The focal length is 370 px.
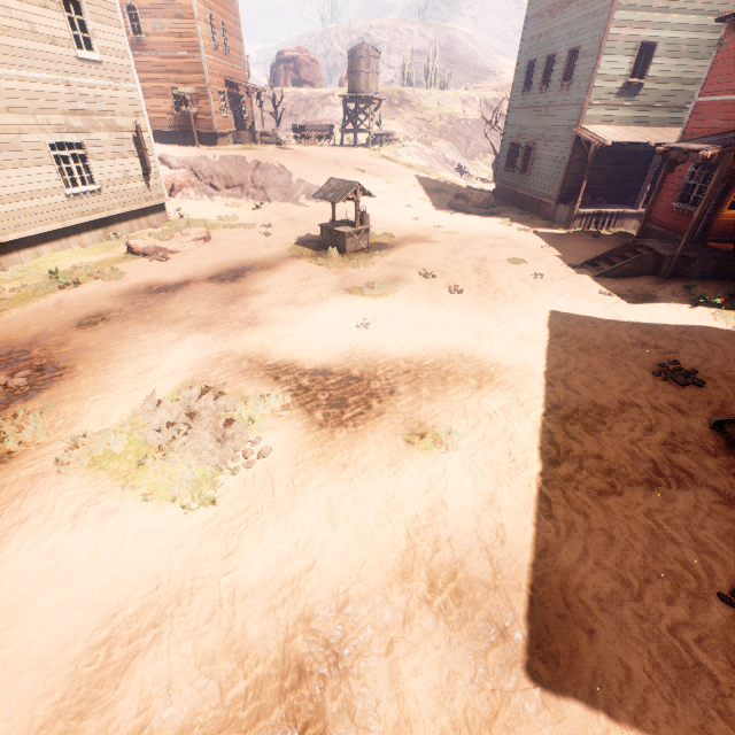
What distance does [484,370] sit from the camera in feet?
23.9

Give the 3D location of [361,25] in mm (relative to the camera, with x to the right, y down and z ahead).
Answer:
(-1166, -63044, 67812)

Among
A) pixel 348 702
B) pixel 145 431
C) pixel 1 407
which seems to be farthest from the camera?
pixel 1 407

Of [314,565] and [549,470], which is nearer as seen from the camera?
[314,565]

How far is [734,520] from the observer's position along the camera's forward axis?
4605mm

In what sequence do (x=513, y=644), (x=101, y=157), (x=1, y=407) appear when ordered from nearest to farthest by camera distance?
(x=513, y=644)
(x=1, y=407)
(x=101, y=157)

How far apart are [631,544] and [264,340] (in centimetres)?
701

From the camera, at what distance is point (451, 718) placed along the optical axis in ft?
9.98

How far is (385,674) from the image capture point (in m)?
3.27

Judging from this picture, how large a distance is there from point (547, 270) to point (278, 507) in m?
11.6

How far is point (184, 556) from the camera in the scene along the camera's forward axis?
162 inches

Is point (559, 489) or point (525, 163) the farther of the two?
point (525, 163)

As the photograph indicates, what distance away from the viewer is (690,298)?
1001cm

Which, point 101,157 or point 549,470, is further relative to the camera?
point 101,157

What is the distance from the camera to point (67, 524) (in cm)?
441

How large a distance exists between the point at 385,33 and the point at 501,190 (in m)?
63.5

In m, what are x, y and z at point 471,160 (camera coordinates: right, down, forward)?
(10.99, -21.93, 38.88)

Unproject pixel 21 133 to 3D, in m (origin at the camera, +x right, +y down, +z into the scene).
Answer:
(-10.29, -6.95, 10.92)

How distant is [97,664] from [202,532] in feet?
4.47

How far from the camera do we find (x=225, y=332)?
8.37m

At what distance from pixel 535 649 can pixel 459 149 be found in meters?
44.6

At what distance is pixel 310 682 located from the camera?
10.5 feet

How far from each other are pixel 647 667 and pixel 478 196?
71.7 feet
